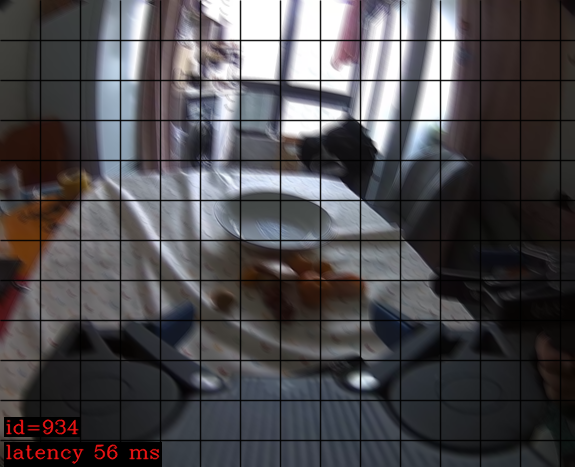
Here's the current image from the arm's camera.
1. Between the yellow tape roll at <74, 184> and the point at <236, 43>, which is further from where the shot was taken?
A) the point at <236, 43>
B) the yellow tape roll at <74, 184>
A
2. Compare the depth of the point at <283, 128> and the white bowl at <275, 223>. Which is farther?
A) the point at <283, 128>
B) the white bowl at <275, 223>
A
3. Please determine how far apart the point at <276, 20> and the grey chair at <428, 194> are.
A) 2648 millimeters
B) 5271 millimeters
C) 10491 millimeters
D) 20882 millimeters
A
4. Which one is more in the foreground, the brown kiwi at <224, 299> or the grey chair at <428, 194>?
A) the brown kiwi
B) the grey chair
A
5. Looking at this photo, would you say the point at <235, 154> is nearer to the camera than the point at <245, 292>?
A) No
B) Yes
A
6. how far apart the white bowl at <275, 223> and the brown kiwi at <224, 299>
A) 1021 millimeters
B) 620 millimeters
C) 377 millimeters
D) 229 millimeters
D
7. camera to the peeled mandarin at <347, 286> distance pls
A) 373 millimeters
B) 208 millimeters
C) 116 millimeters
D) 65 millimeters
A
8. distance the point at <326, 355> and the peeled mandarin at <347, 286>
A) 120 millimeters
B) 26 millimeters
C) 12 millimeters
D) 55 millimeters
A
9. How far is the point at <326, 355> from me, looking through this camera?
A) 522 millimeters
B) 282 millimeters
B
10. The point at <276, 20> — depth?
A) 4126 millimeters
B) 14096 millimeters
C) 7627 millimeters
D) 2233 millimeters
D
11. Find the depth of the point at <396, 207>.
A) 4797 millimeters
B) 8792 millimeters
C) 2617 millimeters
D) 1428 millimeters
D
